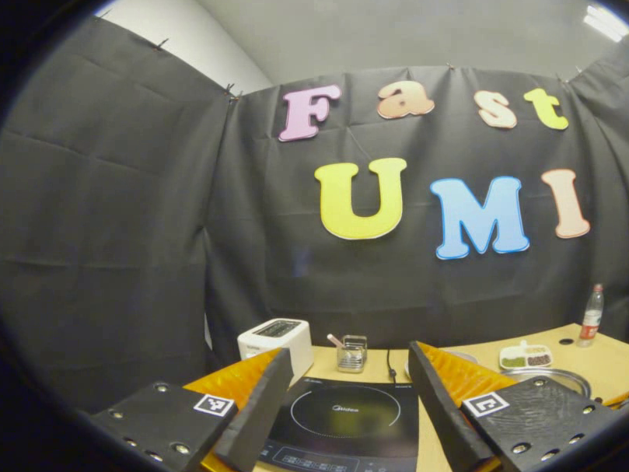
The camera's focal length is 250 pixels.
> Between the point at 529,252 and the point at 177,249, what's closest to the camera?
point at 529,252
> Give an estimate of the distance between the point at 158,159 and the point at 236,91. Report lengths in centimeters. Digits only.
89.2
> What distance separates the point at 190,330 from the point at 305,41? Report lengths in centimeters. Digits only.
296.0
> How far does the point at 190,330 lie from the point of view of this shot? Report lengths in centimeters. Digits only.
85.8
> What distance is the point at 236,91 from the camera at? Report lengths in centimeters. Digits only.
137.0
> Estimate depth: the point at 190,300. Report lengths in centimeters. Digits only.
90.1
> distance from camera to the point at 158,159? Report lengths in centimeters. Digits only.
88.1
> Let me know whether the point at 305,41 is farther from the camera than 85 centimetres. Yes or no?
yes
